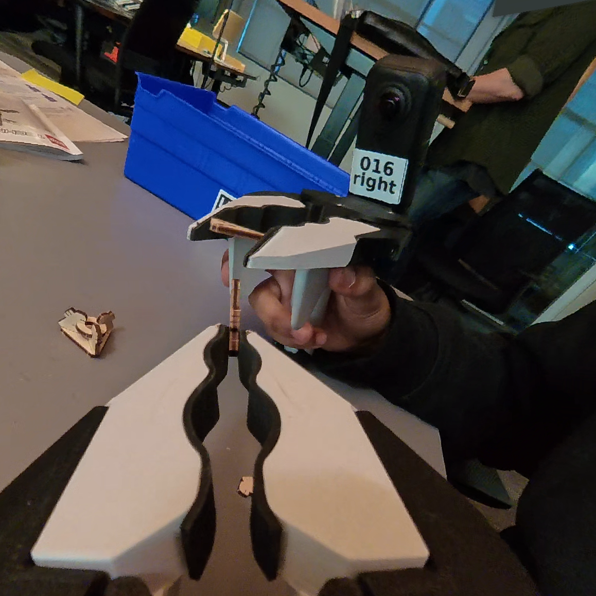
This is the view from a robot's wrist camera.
1. So how far away from us is the spot at pixel (511, 315) in this picture? (in centimetres) Round it. Answer in a sentence.
That's 417cm.
2. So how far away from us is the spot at pixel (451, 175) in this picture? (in centimetres) Round it. Answer in a sentence.
That's 194cm.
3. So how far away from us is the spot at pixel (536, 384) in this picture? (in centimetres) Round it. Answer in a sentence.
That's 37cm.
4. So how far away from us is the spot at pixel (135, 52) in this picture? (in centimetres) Round it. Answer in a sentence.
That's 218cm.
5. So how far away from us is the spot at pixel (205, 475) in this picture? (in centimetres) Round it. Answer in a sentence.
That's 7cm.
6. So how far away from us is the spot at pixel (241, 133) in this picture? (in centimetres) Round it. Answer in a sentence.
That's 64cm.
7. Estimate the camera's range to the spot at pixel (225, 429). (in centimetres) Round it. Tell me briefly.
Looks like 23cm.
8. If you stretched a string from the spot at pixel (241, 133) straight to the spot at pixel (451, 175), how long would it be? (in centimetres) Round it. Answer in a sentence.
I get 150cm.
